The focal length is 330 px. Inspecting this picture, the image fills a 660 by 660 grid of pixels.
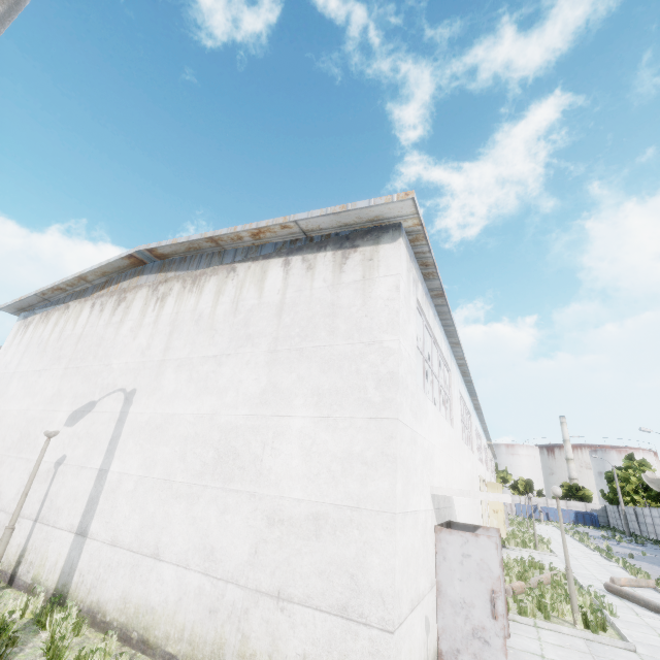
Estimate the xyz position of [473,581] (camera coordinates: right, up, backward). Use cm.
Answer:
(277, -483, -635)

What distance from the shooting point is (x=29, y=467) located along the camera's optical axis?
9.11 m

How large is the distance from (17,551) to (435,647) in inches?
380

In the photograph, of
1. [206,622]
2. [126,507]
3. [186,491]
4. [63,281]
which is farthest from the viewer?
[63,281]

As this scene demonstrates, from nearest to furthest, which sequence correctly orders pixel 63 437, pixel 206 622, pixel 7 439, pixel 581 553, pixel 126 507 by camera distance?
pixel 206 622, pixel 126 507, pixel 63 437, pixel 7 439, pixel 581 553

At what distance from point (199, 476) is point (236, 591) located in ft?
6.79

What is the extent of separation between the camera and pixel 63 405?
31.6ft

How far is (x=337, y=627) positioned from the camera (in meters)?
4.45

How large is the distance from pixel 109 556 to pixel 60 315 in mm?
9452

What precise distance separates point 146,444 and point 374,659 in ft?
19.6

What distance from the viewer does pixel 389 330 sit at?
596cm

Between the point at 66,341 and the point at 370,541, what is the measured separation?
11809mm

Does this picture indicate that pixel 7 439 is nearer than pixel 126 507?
No

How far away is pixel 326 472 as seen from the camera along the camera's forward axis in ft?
17.7

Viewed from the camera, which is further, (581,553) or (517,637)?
(581,553)

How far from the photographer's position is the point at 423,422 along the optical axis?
6.96 metres

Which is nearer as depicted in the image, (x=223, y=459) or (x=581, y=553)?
(x=223, y=459)

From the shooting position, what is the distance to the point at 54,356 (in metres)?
11.1

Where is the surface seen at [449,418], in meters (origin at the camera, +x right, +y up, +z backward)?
(4.11, -3.04, -11.38)

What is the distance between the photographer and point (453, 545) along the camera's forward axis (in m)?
6.72

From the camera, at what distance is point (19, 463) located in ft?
30.9

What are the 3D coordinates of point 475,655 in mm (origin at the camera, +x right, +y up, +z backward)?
(2617, -5835, -5918)

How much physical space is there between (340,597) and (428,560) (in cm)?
244
